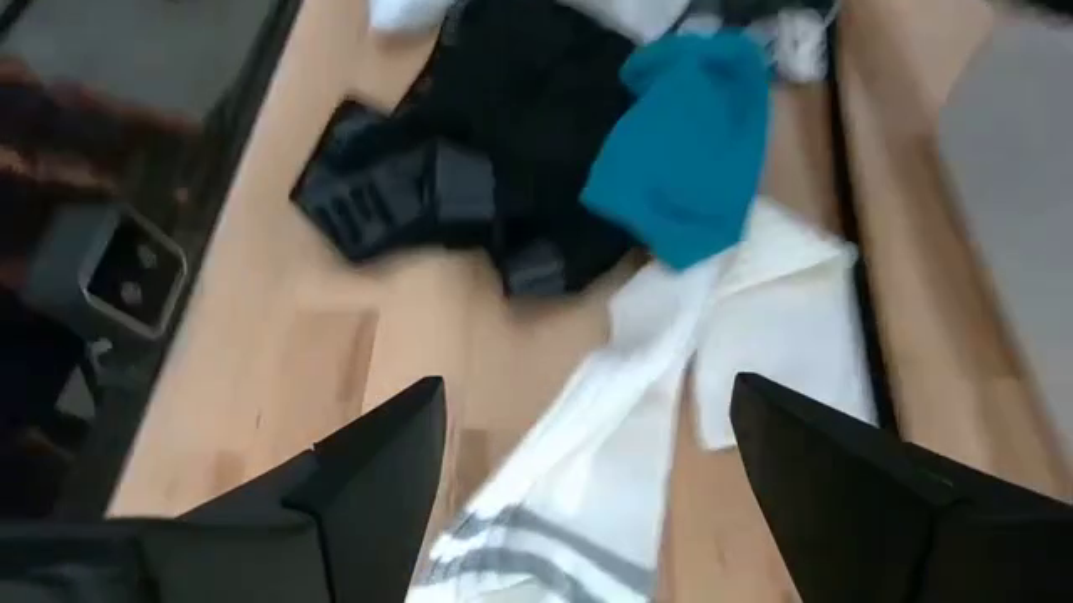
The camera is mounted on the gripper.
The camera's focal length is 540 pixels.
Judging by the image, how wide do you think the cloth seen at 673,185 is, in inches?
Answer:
2.7 in
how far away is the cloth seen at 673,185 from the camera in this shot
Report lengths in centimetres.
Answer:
24.8 cm
